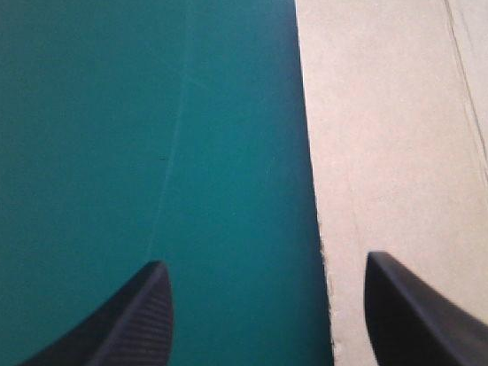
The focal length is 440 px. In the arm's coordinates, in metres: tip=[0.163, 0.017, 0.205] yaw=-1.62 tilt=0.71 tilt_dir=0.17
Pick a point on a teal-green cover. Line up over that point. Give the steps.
Teal-green cover: at (115, 116)
Going straight down, the gripper lands at: (313, 305)
Gap right in the picture ≈ -0.141 m
Gap up in the picture ≈ 0.142 m
Picture right, in the arm's axes = (cos(yaw), sin(yaw)) = (cos(-1.62), sin(-1.62)) = (-0.049, -0.999)
Picture up, in the arm's axes = (-sin(yaw), cos(yaw)) = (0.999, -0.049)
Move = gap right · picture right + gap up · picture up = -0.141 · (-0.049, -0.999) + 0.142 · (0.999, -0.049) = (0.149, 0.134) m
Goal = tip + move = (0.163, 0.017) + (0.149, 0.134) = (0.312, 0.151) m
Length of the move = √(0.149² + 0.134²) = 0.200 m
Lined up already (within 0.02 m)? 0.200 ≥ 0.02, so no
